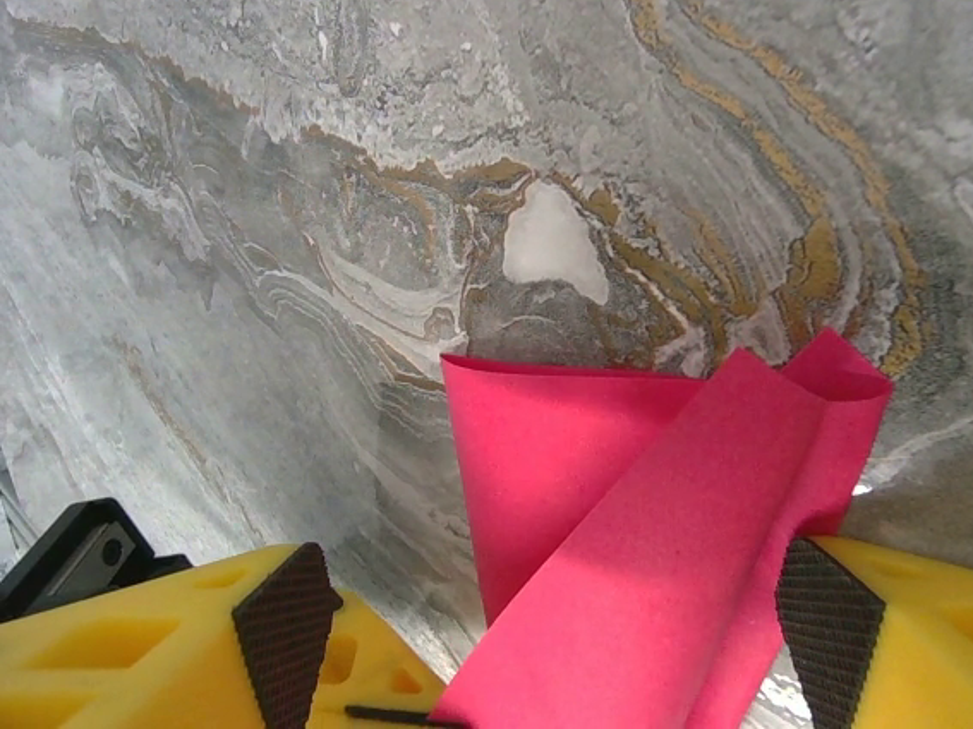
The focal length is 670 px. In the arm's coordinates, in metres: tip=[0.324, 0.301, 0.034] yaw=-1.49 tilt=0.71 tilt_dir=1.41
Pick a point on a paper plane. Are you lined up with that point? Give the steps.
Paper plane: pixel (635, 541)
Spot straight below the gripper: (584, 551)
Error right in the picture ≈ 0.007 m
Error up in the picture ≈ 0.003 m
Picture right, in the arm's axes = (cos(yaw), sin(yaw)) = (cos(-1.49), sin(-1.49)) = (0.081, -0.997)
Picture up, in the arm's axes = (-sin(yaw), cos(yaw)) = (0.997, 0.081)
Move = error right × picture right + error up × picture up = 0.007 × (0.081, -0.997) + 0.003 × (0.997, 0.081) = (0.004, -0.007) m
New position = tip + move = (0.324, 0.301) + (0.004, -0.007) = (0.328, 0.294) m
Distance to move = √(0.004² + (-0.007)²) = 0.008 m
Lined up (within 0.02 m)? 0.008 < 0.02, so yes
